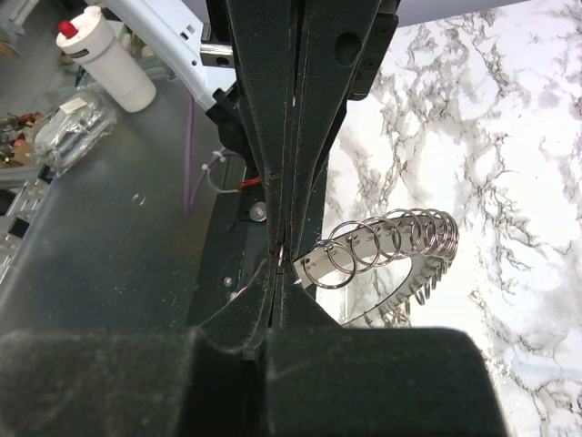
**How much distance separates the camera from the point at (x=466, y=397)? [cm]**
About 3.0 centimeters.

**Find the distance between the point at (x=188, y=196) and the point at (x=414, y=15). [cm]**
About 47.2 centimeters.

**What's the distance from my viewpoint to the point at (x=302, y=133)? [cm]**
About 11.8 centimeters.

**Say which is more distant from the camera: the point at (x=258, y=44) or the point at (x=506, y=261).**
The point at (x=506, y=261).

**The point at (x=506, y=261) and the point at (x=258, y=44): distance? [cm]**
About 35.5 centimeters.

